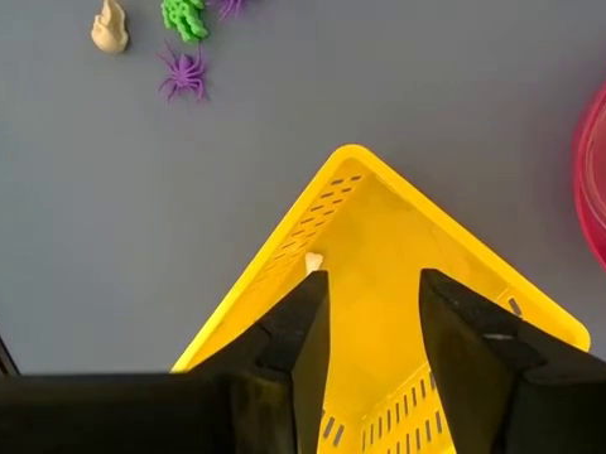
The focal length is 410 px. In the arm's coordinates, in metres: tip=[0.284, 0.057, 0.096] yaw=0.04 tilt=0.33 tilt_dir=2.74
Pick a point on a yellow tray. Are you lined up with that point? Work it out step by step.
Yellow tray: at (362, 220)
Where the gripper would land: (414, 221)
Offset right in the picture ~ -0.025 m
Offset up in the picture ~ -0.001 m
Picture right, in the arm's axes = (cos(yaw), sin(yaw)) = (cos(0.04), sin(0.04)) = (0.999, 0.040)
Picture up, in the arm's axes = (-sin(yaw), cos(yaw)) = (-0.040, 0.999)
Move = offset right * picture right + offset up * picture up = -0.025 * (0.999, 0.040) + (-0.001) * (-0.040, 0.999) = (-0.025, -0.002) m
New position = tip + move = (0.284, 0.057) + (-0.025, -0.002) = (0.259, 0.055) m
Distance to move = sqrt((-0.025)**2 + (-0.002)**2) = 0.025 m
Lined up (within 0.02 m)? 0.025 >= 0.02, so no
